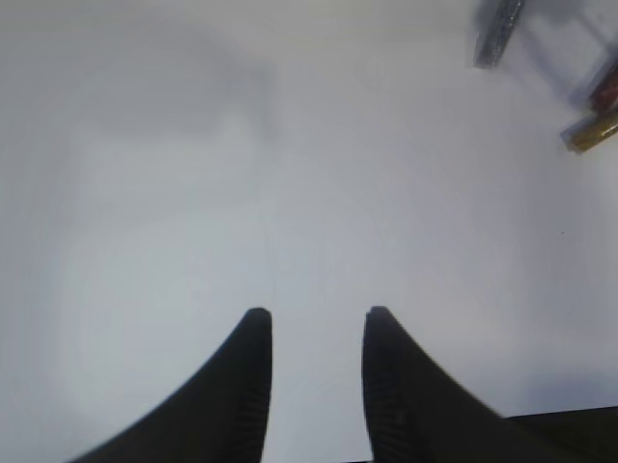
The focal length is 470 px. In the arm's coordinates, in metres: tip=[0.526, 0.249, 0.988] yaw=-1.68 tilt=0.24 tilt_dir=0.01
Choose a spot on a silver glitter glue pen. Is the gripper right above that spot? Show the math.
Silver glitter glue pen: at (496, 38)
Spot straight below the gripper: (323, 225)
Gap right in the image ≈ 0.111 m
Gap up in the image ≈ 0.127 m
Image right, in the arm's axes = (cos(yaw), sin(yaw)) = (cos(-1.68), sin(-1.68)) = (-0.109, -0.994)
Image up, in the arm's axes = (-sin(yaw), cos(yaw)) = (0.994, -0.109)
Move = gap right × image right + gap up × image up = 0.111 × (-0.109, -0.994) + 0.127 × (0.994, -0.109) = (0.114, -0.124) m
Target = tip + move = (0.526, 0.249) + (0.114, -0.124) = (0.640, 0.125) m
Length of the move = √(0.114² + (-0.124)²) = 0.168 m
Lined up (within 0.02 m)? 0.168 ≥ 0.02, so no
